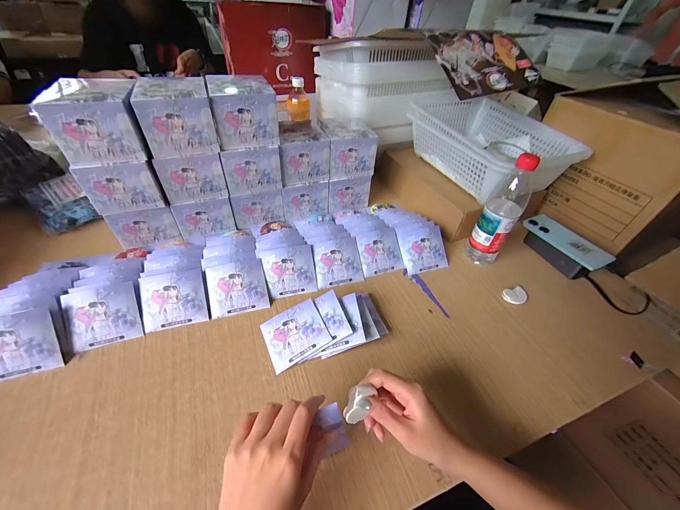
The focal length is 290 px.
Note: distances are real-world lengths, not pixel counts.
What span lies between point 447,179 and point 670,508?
0.803 metres

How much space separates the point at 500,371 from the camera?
43.0 cm

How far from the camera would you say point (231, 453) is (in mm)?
263

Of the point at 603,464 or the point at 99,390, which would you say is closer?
the point at 99,390

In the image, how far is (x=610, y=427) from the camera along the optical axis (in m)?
0.640

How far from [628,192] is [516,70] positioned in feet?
1.060

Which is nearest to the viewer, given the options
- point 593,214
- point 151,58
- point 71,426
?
point 71,426

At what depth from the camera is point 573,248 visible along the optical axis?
55.7cm

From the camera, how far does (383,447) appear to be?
355 millimetres

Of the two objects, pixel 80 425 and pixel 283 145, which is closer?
pixel 80 425

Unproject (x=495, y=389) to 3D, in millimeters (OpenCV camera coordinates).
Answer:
(224, 193, 412)

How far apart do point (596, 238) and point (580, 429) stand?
0.467 meters

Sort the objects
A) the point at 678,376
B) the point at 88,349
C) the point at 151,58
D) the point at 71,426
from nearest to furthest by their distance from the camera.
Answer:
the point at 71,426
the point at 88,349
the point at 678,376
the point at 151,58

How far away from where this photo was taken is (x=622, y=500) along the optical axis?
645 millimetres

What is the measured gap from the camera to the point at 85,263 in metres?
0.514

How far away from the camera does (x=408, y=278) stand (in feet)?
1.840

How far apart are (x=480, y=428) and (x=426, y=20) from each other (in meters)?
1.030

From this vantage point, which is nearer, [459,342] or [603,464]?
[459,342]

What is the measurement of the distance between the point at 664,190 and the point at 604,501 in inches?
28.22

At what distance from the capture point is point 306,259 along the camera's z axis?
51.6 centimetres

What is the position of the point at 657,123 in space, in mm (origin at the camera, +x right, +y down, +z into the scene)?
(572, -237, 516)

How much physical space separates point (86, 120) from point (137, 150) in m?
0.066

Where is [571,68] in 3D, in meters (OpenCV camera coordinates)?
(1.523, -1.223, 1.882)
